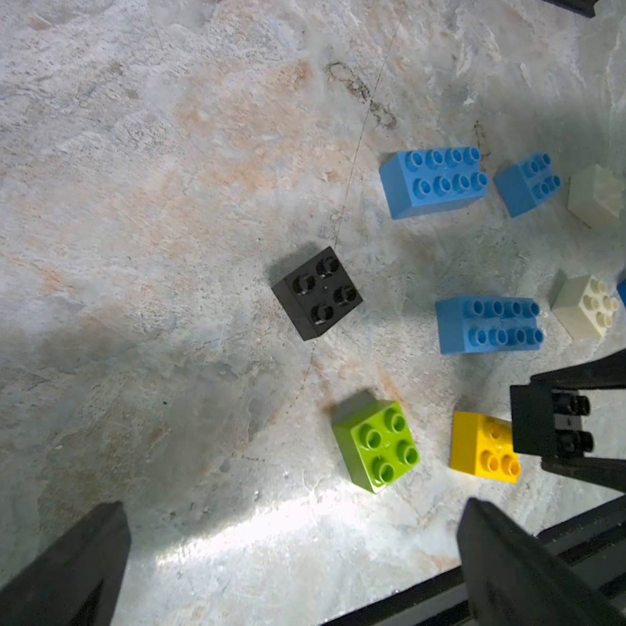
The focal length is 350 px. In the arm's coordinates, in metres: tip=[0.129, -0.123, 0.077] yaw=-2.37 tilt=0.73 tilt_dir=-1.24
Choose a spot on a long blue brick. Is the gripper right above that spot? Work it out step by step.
Long blue brick: pixel (480, 322)
Spot straight below the gripper: (235, 462)
Error right in the picture ≈ 0.143 m
Error up in the picture ≈ 0.067 m
Picture right, in the arm's axes = (cos(yaw), sin(yaw)) = (cos(-2.37), sin(-2.37)) = (-0.717, -0.697)
Picture up, in the arm's axes = (-sin(yaw), cos(yaw)) = (0.697, -0.717)
Move = error right × picture right + error up × picture up = 0.143 × (-0.717, -0.697) + 0.067 × (0.697, -0.717) = (-0.056, -0.148) m
Target = tip + move = (0.129, -0.123) + (-0.056, -0.148) = (0.073, -0.271) m
Length of the move = √((-0.056)² + (-0.148)²) = 0.158 m
Lined up (within 0.02 m)? 0.158 ≥ 0.02, so no
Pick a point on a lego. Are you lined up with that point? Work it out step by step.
Lego: pixel (431, 181)
Spot straight below the gripper: (235, 462)
Error right in the picture ≈ 0.112 m
Error up in the picture ≈ 0.145 m
Picture right, in the arm's axes = (cos(yaw), sin(yaw)) = (cos(-2.37), sin(-2.37)) = (-0.717, -0.697)
Picture up, in the arm's axes = (-sin(yaw), cos(yaw)) = (0.697, -0.717)
Move = error right × picture right + error up × picture up = 0.112 × (-0.717, -0.697) + 0.145 × (0.697, -0.717) = (0.021, -0.182) m
Target = tip + move = (0.129, -0.123) + (0.021, -0.182) = (0.150, -0.305) m
Length of the move = √(0.021² + (-0.182)²) = 0.183 m
Lined up (within 0.02 m)? 0.183 ≥ 0.02, so no
